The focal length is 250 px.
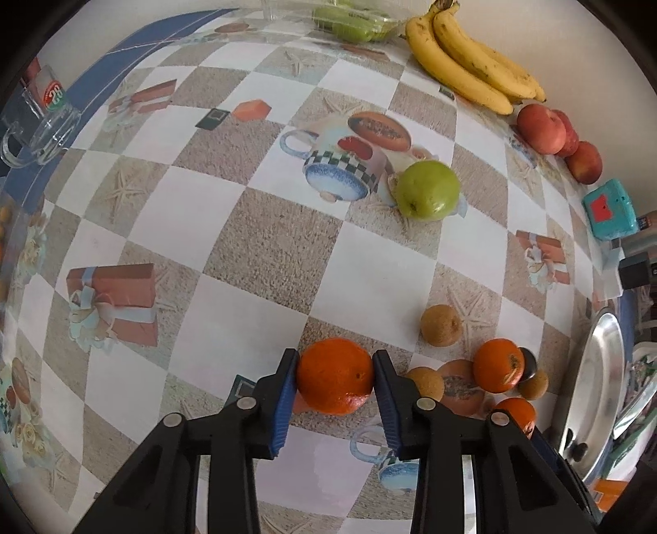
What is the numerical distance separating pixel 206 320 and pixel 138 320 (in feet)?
0.158

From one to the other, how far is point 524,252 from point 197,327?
256 mm

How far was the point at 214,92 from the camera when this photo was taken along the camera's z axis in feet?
0.499

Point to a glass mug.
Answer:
(41, 127)

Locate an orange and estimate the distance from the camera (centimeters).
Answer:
[335, 376], 9.8 centimeters

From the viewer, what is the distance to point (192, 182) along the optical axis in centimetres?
13.8

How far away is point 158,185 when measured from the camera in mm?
134

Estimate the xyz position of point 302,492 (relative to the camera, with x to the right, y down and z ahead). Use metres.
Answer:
(-0.018, 0.123, 0.116)

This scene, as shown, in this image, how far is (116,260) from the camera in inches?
4.74

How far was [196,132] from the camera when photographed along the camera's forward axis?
14.5cm

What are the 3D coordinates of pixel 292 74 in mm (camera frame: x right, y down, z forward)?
(-36, -195, 166)

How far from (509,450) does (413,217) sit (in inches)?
5.15

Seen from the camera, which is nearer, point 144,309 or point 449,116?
point 144,309

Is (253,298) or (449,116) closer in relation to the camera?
(253,298)

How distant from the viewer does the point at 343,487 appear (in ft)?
0.393

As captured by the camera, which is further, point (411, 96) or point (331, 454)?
point (411, 96)

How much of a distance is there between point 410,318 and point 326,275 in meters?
0.056

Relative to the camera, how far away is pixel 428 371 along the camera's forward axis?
0.124 m

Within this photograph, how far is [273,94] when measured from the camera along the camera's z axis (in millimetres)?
160
